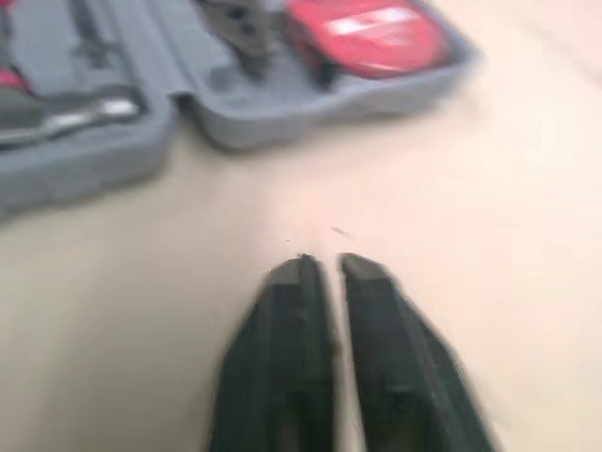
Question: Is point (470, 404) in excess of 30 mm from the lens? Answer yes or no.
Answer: yes

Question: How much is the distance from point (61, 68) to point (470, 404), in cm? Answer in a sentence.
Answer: distance from point (61, 68) to point (470, 404) is roughly 16.2 cm

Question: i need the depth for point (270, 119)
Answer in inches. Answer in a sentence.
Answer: Measured from the camera, point (270, 119) is 5.3 in away.

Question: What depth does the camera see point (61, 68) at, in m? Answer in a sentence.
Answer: In this image, the depth of point (61, 68) is roughly 0.133 m.

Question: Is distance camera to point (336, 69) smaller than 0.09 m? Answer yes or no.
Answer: no

